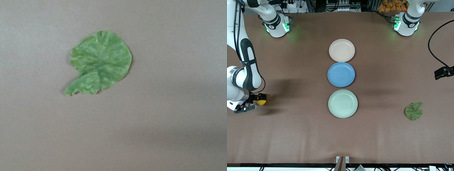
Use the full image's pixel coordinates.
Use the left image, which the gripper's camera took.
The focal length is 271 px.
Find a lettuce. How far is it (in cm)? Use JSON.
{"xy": [100, 63], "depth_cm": 52.2}
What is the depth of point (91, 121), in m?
0.551
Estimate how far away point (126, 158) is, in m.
0.562
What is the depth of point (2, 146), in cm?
57.3
